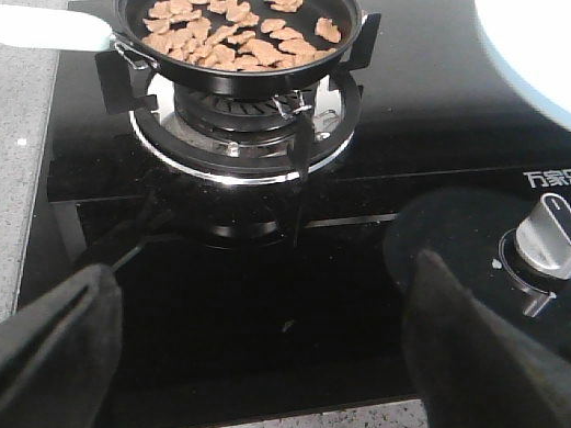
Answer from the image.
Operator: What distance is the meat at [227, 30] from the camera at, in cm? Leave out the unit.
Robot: 36.4
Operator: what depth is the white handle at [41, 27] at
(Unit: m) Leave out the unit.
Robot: 0.277
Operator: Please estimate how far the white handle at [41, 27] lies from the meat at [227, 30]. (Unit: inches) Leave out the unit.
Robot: 5.0
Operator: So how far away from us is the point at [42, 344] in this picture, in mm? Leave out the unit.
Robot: 80
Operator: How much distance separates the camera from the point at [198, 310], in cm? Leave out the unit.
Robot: 30.7
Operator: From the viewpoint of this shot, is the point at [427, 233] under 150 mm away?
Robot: No
